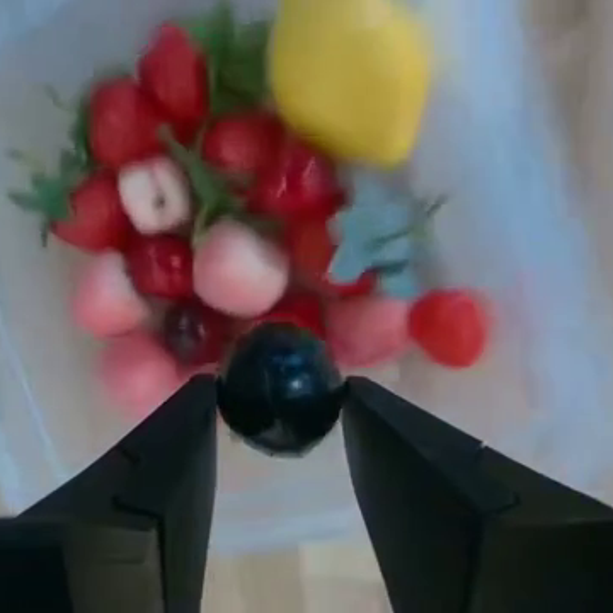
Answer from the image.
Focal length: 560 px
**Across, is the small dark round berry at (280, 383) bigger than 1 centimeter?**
yes

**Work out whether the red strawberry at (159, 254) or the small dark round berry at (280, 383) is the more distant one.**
It would be the red strawberry.

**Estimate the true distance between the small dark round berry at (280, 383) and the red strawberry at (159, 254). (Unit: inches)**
That's roughly 4 inches.

